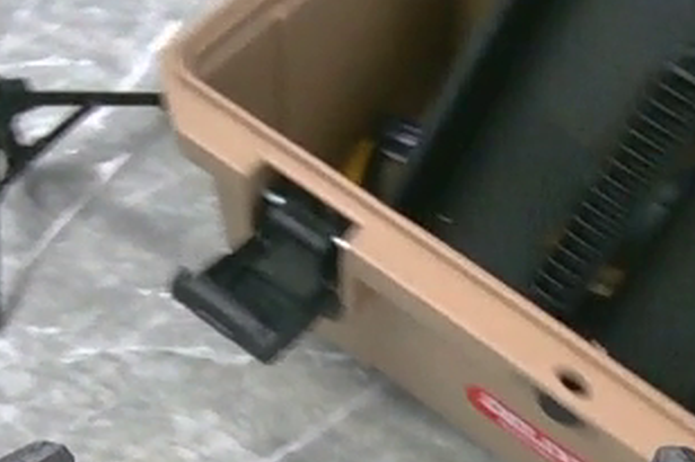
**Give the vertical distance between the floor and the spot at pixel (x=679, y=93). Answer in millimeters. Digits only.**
168

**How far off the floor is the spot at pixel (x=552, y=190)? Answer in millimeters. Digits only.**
80

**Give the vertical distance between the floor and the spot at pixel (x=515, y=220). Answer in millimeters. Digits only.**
64

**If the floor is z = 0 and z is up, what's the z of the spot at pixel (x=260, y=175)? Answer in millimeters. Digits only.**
166

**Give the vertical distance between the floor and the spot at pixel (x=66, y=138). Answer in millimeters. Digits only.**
0

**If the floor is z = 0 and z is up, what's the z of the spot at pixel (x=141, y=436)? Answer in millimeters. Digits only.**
0

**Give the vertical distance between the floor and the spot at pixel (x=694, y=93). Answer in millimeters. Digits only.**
169

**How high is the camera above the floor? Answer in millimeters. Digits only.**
503

